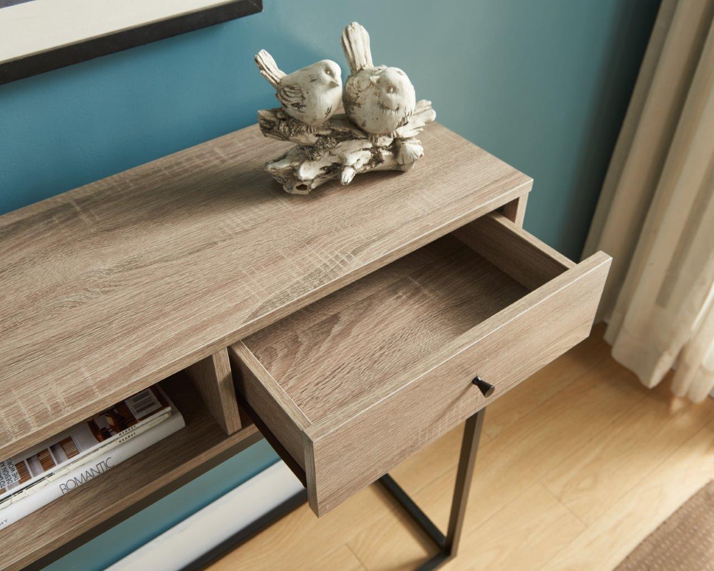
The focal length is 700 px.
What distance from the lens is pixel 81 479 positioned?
0.80 m

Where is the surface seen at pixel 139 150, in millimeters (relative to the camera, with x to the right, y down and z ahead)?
(-302, -188, 979)

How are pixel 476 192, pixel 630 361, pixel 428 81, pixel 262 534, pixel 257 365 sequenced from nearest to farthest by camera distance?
pixel 257 365 → pixel 476 192 → pixel 428 81 → pixel 262 534 → pixel 630 361

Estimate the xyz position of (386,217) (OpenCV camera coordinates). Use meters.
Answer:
(0.04, -0.09, 0.88)

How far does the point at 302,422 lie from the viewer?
0.72m

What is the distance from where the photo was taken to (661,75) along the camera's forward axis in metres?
1.39

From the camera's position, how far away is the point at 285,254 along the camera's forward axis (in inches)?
32.7

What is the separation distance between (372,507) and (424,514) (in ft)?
0.39

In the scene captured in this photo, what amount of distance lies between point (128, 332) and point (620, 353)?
1.43 meters

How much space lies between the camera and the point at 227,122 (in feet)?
3.43

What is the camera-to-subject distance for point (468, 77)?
1.27 metres

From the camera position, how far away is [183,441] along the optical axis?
2.79ft

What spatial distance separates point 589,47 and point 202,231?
0.95 metres

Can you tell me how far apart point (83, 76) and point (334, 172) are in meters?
0.33

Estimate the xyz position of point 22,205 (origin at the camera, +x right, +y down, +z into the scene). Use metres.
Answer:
(-0.44, -0.10, 0.92)

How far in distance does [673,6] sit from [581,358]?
2.94 ft

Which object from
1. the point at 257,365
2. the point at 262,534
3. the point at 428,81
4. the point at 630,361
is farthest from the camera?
the point at 630,361

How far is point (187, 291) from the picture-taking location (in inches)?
30.8

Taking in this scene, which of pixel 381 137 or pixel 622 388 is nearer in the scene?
pixel 381 137

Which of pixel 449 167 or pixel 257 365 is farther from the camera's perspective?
pixel 449 167

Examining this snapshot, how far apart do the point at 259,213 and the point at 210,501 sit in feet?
2.76

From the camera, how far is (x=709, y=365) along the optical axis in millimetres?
1636

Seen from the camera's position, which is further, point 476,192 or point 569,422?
point 569,422
